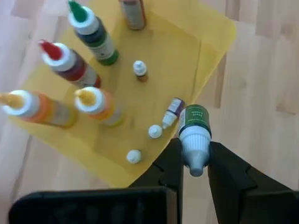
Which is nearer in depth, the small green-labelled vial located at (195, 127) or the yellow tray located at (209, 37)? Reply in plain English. The small green-labelled vial, by the look of it.
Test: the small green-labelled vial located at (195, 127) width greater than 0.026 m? no
